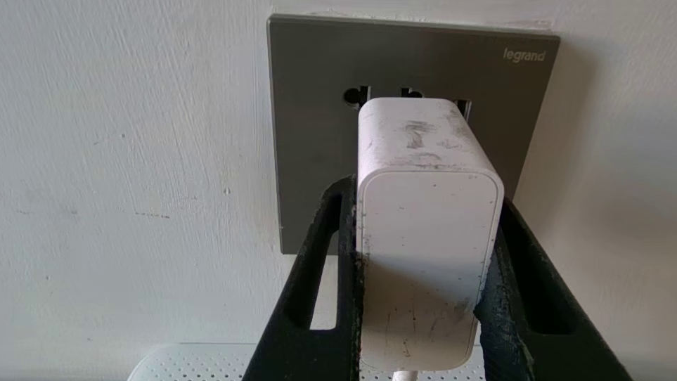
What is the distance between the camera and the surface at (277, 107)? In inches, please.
6 in or so.
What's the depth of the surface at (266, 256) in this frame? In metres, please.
That's 0.19 m.
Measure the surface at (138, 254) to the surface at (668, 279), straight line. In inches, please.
Best guess: 9 in.
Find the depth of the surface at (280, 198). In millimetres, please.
The depth is 164 mm.
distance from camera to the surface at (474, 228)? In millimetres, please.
Close to 93 mm.
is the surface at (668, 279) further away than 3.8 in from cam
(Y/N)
Y.
